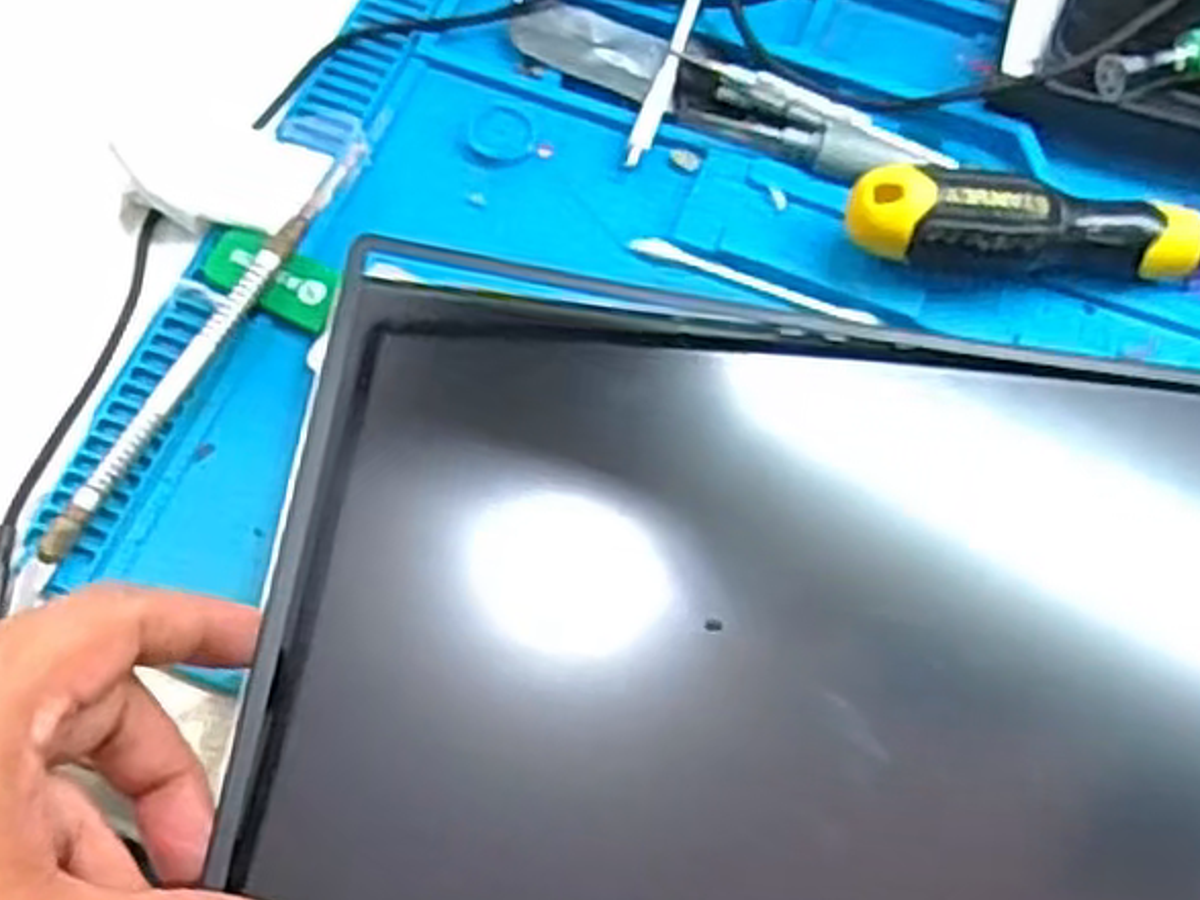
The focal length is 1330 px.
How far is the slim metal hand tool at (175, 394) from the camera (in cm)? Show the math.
Opposite edges: (359, 141), (10, 606)
Actual size across the view ≈ 17.6 cm
Apparent size = √((359 − 10)² + (606 − 141)²) = 581 px
Depth = focal length × actual size ÷ apparent size = 1330 × 17.6 ÷ 581 = 40.3 cm
